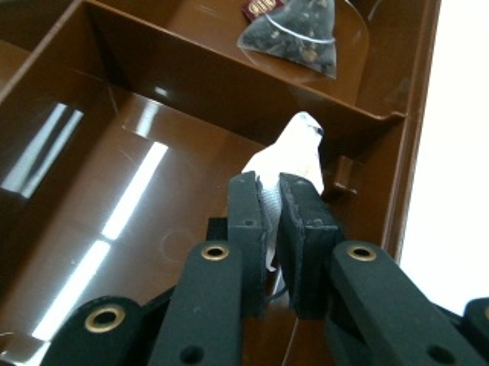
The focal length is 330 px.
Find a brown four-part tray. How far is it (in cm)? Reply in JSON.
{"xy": [115, 110], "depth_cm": 15.7}
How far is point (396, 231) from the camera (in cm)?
9.7
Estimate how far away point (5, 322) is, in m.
0.123
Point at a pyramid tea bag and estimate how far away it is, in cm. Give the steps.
Pixel: (289, 34)
Edges: (239, 38), (333, 38)
Size in the image = 333 - 239 = 94 px
Actual size ~ 5.0 cm
Depth = focal length * actual size / size in the image = 330 * 5.0 / 94 = 17.6 cm
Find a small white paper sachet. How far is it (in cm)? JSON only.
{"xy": [291, 156], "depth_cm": 10.7}
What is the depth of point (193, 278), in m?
0.062
